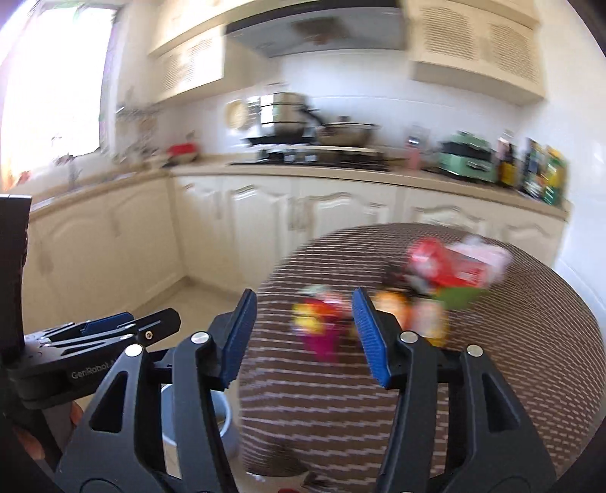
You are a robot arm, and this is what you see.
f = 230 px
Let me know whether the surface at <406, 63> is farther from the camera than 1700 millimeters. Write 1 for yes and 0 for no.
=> 0
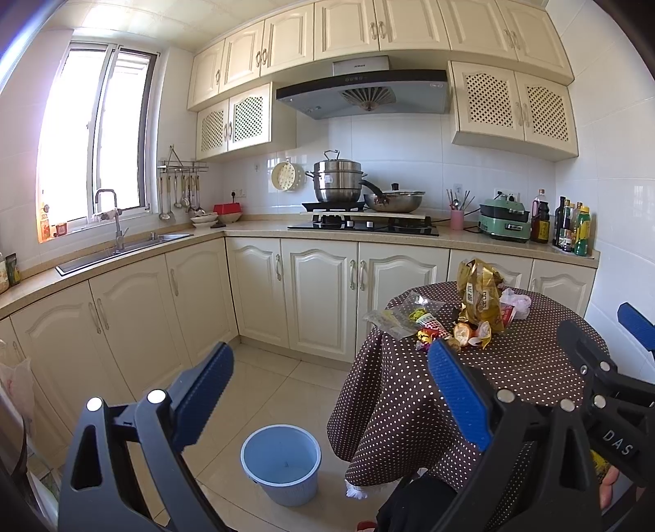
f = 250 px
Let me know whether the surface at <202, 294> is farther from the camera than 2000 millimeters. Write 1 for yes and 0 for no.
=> 0
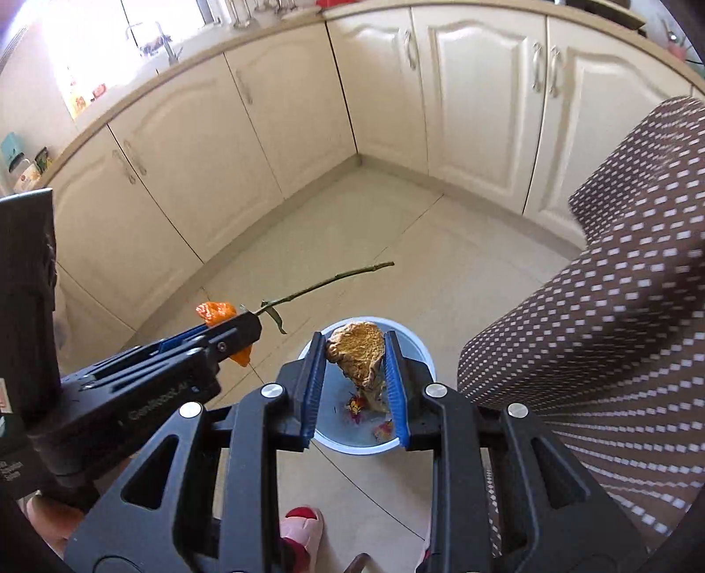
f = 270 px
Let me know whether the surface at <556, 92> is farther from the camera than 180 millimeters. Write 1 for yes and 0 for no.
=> 1
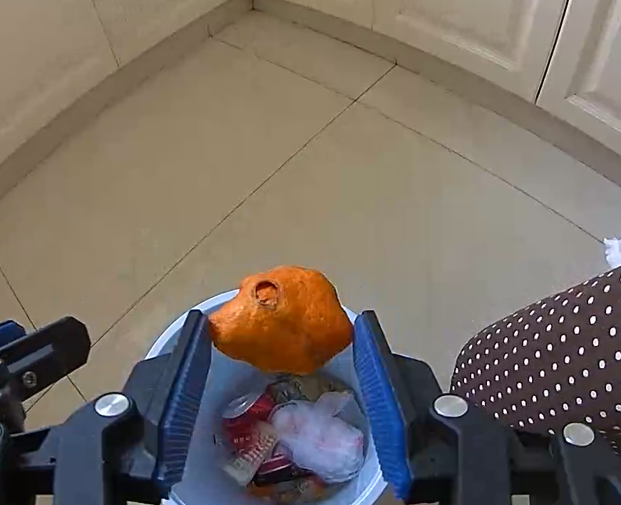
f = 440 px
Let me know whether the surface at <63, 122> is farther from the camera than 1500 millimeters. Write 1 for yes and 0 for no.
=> 0
